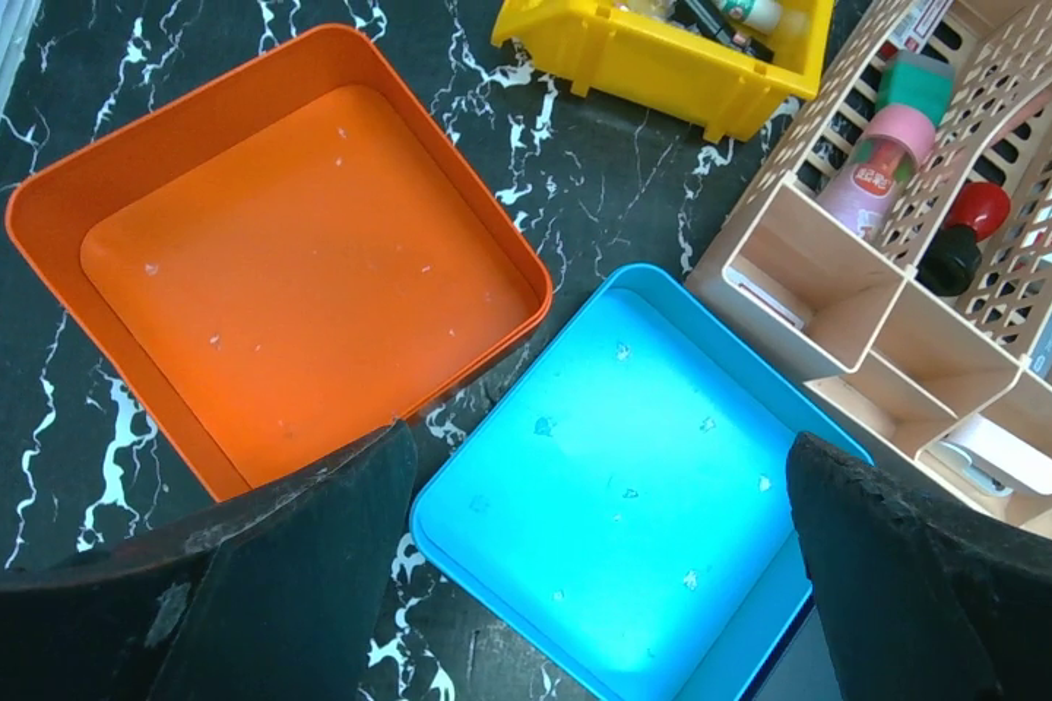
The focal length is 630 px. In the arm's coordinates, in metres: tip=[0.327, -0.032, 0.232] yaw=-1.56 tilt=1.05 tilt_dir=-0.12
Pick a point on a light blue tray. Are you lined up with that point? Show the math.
Light blue tray: pixel (601, 511)
Going straight down, the gripper lands at: (517, 446)
Error right in the picture ~ 0.048 m
Error up in the picture ~ -0.037 m
Picture right, in the arm's axes = (cos(yaw), sin(yaw)) = (cos(-1.56), sin(-1.56)) = (0.011, -1.000)
Picture up, in the arm's axes = (-sin(yaw), cos(yaw)) = (1.000, 0.011)
Move = error right * picture right + error up * picture up = 0.048 * (0.011, -1.000) + (-0.037) * (1.000, 0.011) = (-0.036, -0.048) m
New position = tip + move = (0.327, -0.032) + (-0.036, -0.048) = (0.291, -0.080) m
Length of the move = sqrt((-0.036)**2 + (-0.048)**2) = 0.060 m
Lined up (within 0.02 m)? 0.060 >= 0.02, so no
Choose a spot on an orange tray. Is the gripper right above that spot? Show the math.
Orange tray: pixel (273, 244)
Going straight down, the gripper lands at: (517, 446)
Error right in the picture ~ -0.136 m
Error up in the picture ~ 0.108 m
Picture right, in the arm's axes = (cos(yaw), sin(yaw)) = (cos(-1.56), sin(-1.56)) = (0.011, -1.000)
Picture up, in the arm's axes = (-sin(yaw), cos(yaw)) = (1.000, 0.011)
Move = error right * picture right + error up * picture up = -0.136 * (0.011, -1.000) + 0.108 * (1.000, 0.011) = (0.107, 0.137) m
New position = tip + move = (0.327, -0.032) + (0.107, 0.137) = (0.434, 0.105) m
Length of the move = sqrt(0.107**2 + 0.137**2) = 0.174 m
Lined up (within 0.02 m)? 0.174 >= 0.02, so no
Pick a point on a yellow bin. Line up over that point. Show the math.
Yellow bin: pixel (605, 47)
Going straight down, the gripper lands at: (517, 446)
Error right in the picture ~ 0.037 m
Error up in the picture ~ 0.212 m
Picture right, in the arm's axes = (cos(yaw), sin(yaw)) = (cos(-1.56), sin(-1.56)) = (0.011, -1.000)
Picture up, in the arm's axes = (-sin(yaw), cos(yaw)) = (1.000, 0.011)
Move = error right * picture right + error up * picture up = 0.037 * (0.011, -1.000) + 0.212 * (1.000, 0.011) = (0.212, -0.035) m
New position = tip + move = (0.327, -0.032) + (0.212, -0.035) = (0.539, -0.067) m
Length of the move = sqrt(0.212**2 + (-0.035)**2) = 0.215 m
Lined up before moving (within 0.02 m)? 0.215 >= 0.02, so no
